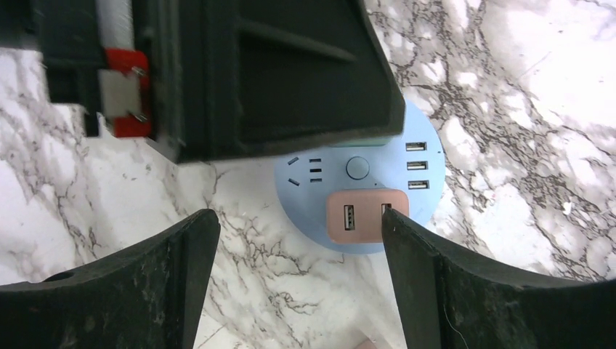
**Question:** Would you say the round blue socket near (322,171) is left or right of the gripper?
A. left B. right
**Answer:** B

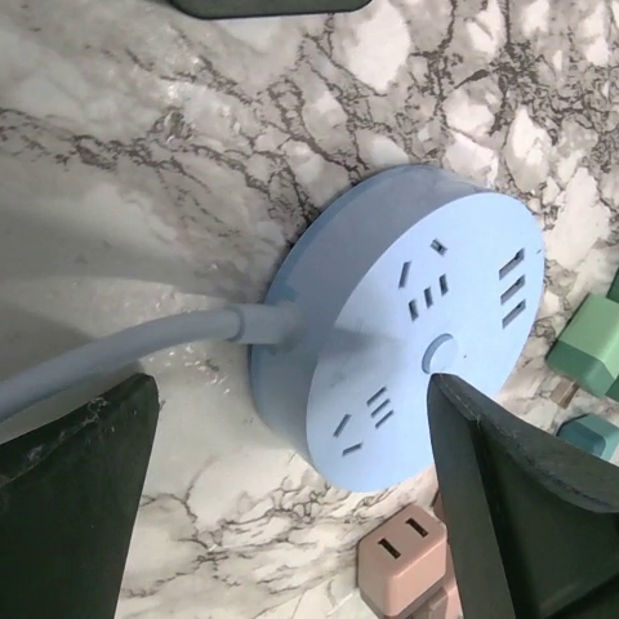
**Question:** Would you say the green plug near (600,335) is left or right of the gripper?
A. right B. left
**Answer:** A

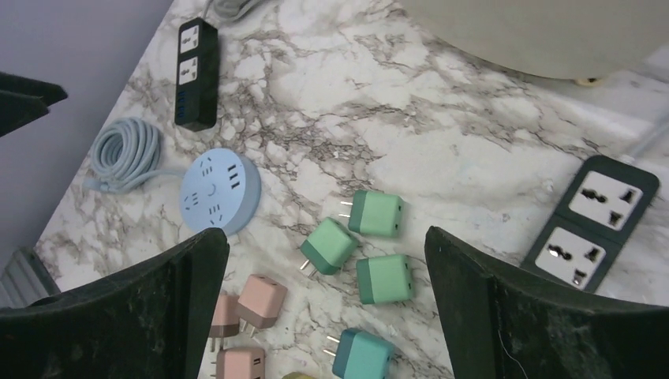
**Question:** Would you say the green plug near (384,272) is left or right of the gripper?
A. left B. right
**Answer:** B

